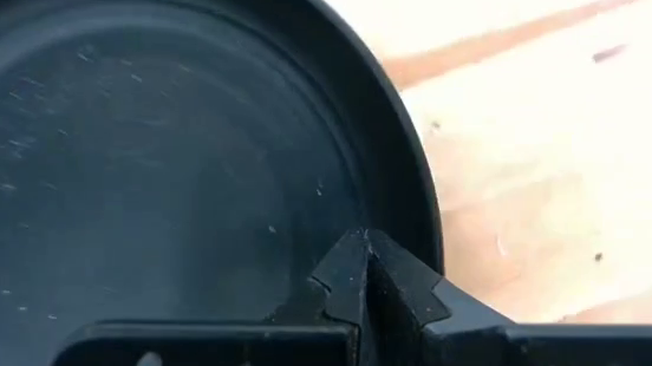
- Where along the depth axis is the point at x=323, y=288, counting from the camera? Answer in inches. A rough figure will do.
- Somewhere near 3 in.
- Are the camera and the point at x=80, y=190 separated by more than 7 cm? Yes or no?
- yes
